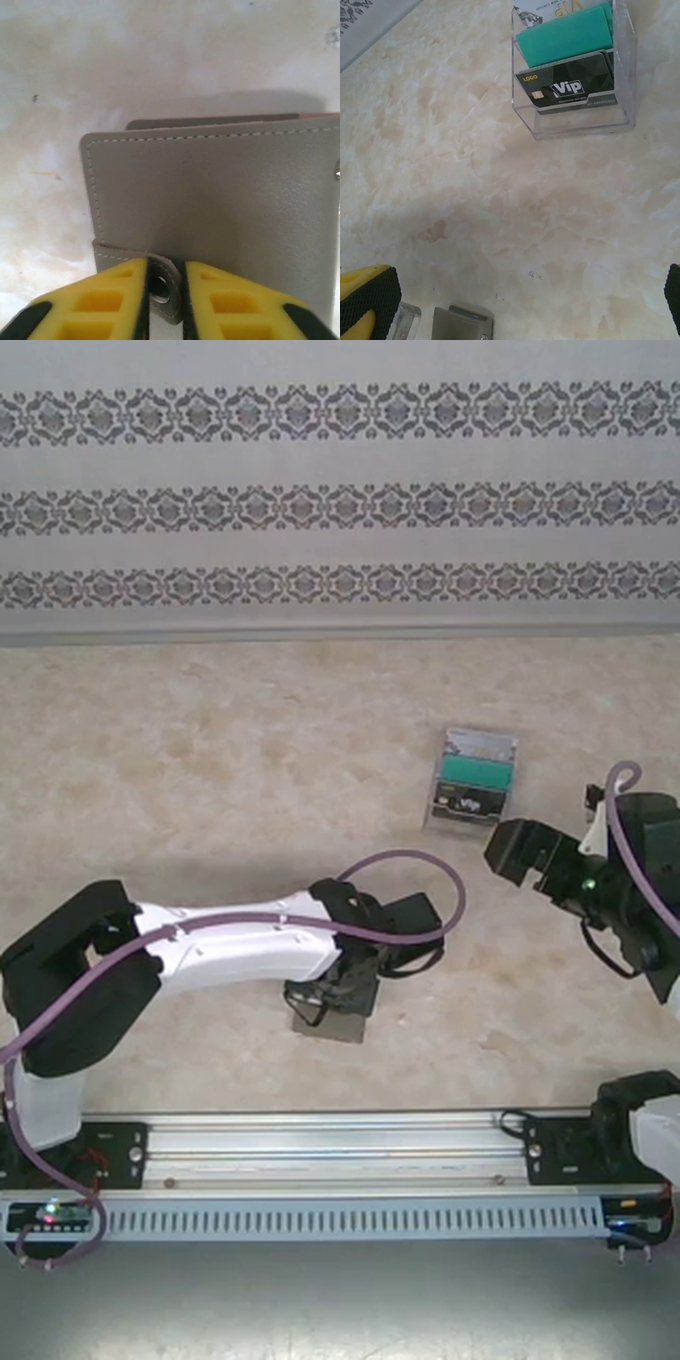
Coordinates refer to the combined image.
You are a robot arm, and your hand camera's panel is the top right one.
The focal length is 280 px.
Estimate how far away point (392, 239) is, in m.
0.421
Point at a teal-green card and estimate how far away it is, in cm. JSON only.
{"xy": [570, 39], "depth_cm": 24.1}
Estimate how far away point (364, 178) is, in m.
0.505
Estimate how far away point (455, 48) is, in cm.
42.1
